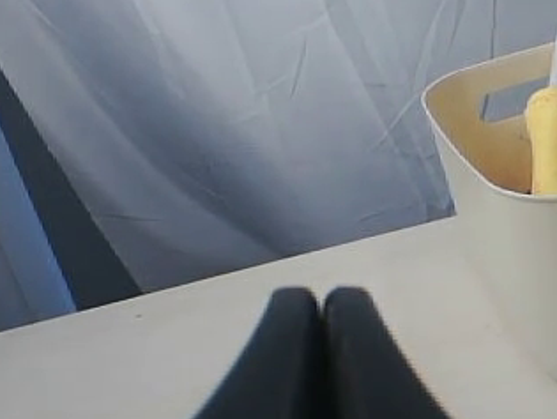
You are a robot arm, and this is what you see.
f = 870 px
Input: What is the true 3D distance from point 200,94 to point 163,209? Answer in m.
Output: 0.190 m
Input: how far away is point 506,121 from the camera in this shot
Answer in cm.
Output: 70.0 cm
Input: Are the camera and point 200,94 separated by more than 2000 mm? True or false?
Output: False
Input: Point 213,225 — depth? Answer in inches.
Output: 41.0 in
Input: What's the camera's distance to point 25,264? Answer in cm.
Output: 115.5 cm
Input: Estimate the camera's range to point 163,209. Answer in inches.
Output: 40.9 in
